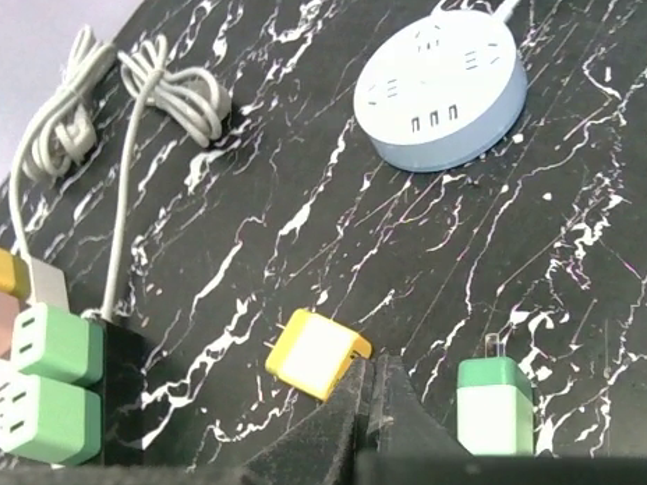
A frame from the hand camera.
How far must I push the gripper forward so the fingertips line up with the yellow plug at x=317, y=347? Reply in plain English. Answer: Ignoring sideways offset, the yellow plug at x=317, y=347 is ahead of the fingertips along the gripper's pointing direction by 109 millimetres.
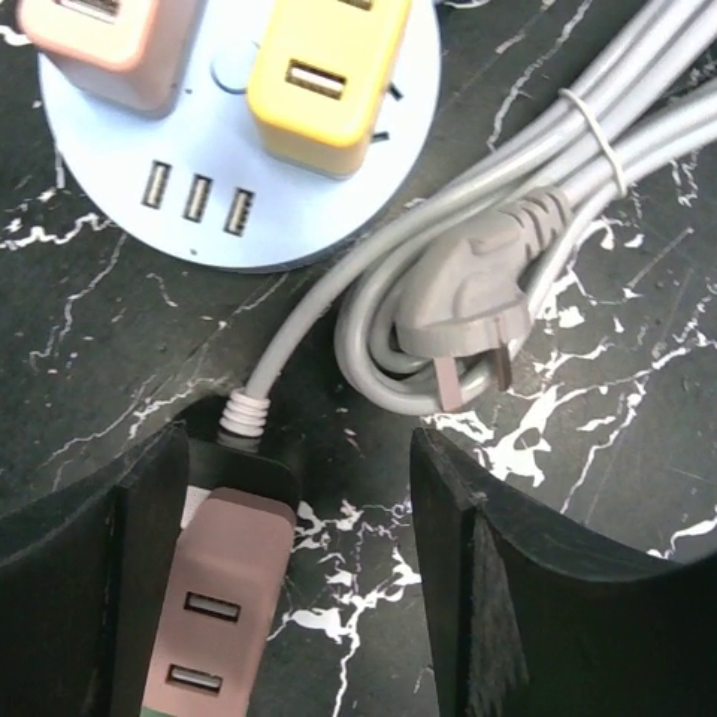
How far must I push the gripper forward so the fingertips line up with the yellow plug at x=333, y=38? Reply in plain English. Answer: Ignoring sideways offset, the yellow plug at x=333, y=38 is ahead of the fingertips along the gripper's pointing direction by 49 millimetres.
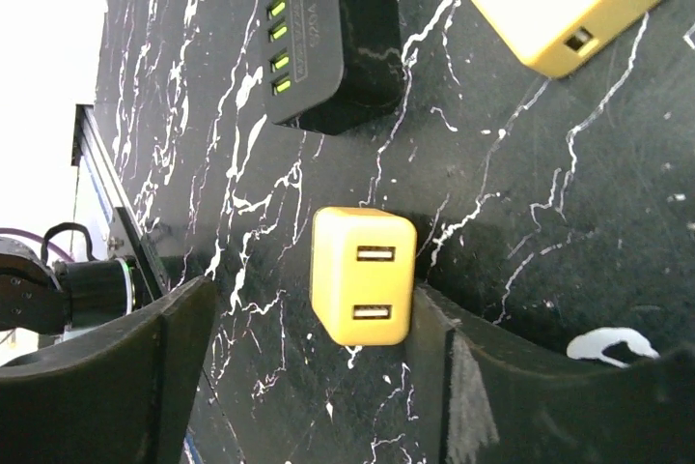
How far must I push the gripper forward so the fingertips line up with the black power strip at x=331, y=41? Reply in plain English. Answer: Ignoring sideways offset, the black power strip at x=331, y=41 is ahead of the fingertips along the gripper's pointing direction by 59 millimetres.
